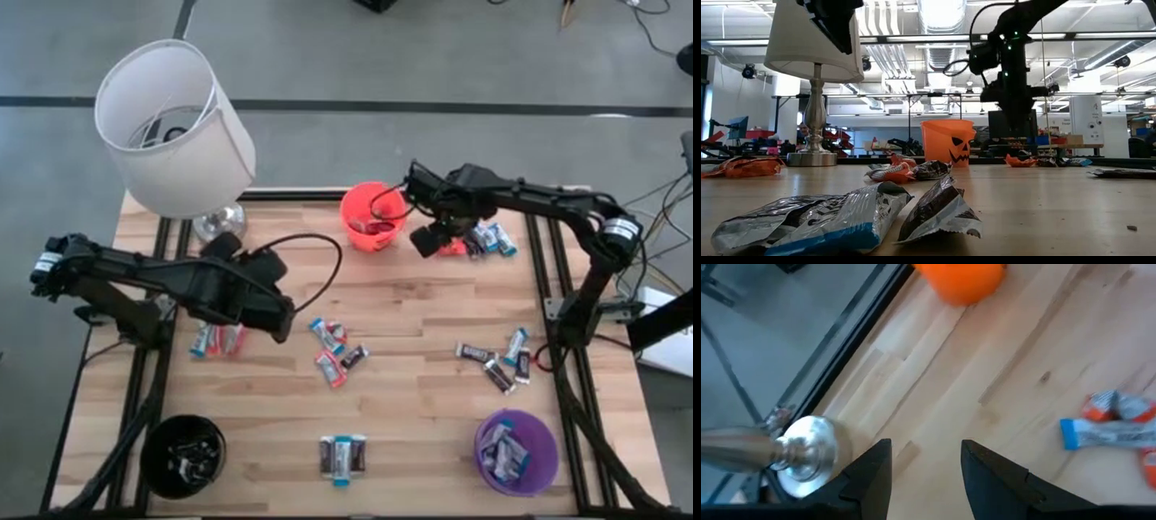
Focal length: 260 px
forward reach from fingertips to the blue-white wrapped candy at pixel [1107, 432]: 13.3 centimetres
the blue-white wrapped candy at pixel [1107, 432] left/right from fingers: 19.2 centimetres to the right
